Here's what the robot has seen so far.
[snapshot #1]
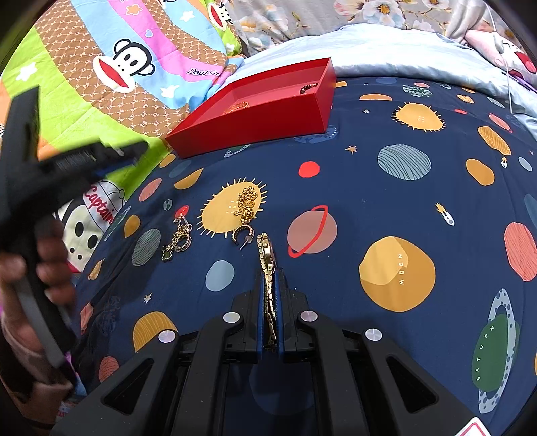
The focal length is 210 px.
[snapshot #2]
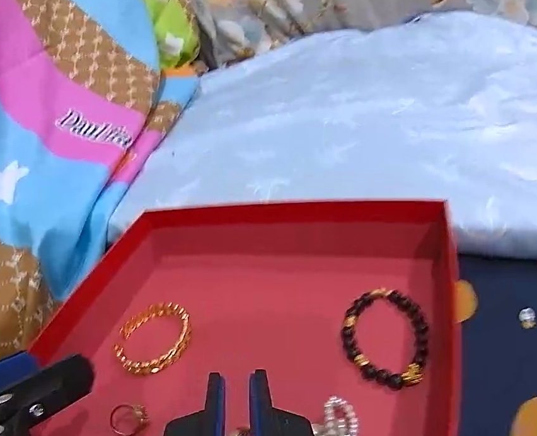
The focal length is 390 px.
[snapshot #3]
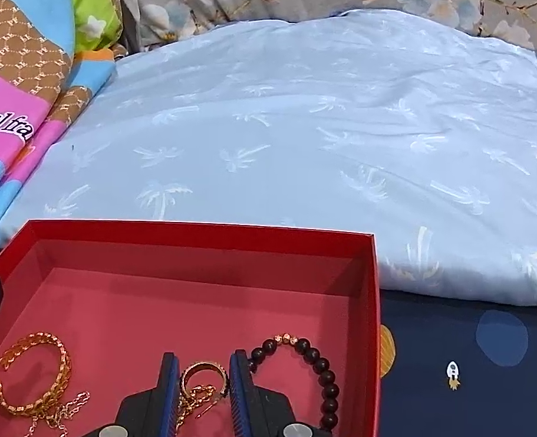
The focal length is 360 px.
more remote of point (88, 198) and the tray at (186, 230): Point (88, 198).
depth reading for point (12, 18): 39.2 cm.
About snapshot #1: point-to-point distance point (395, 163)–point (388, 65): 29.8 cm.
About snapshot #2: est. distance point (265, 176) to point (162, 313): 15.3 cm.
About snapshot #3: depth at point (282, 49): 68.3 cm.
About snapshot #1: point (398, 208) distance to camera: 12.5 cm.
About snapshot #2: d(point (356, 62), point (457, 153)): 47.0 cm.
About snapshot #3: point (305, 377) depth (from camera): 17.7 cm.
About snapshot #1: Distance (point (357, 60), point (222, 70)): 43.0 cm.
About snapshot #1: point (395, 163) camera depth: 14.8 cm.
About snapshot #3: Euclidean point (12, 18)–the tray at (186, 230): 49.0 cm.
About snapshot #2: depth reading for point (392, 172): 31.8 cm.
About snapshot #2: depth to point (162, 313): 27.6 cm.
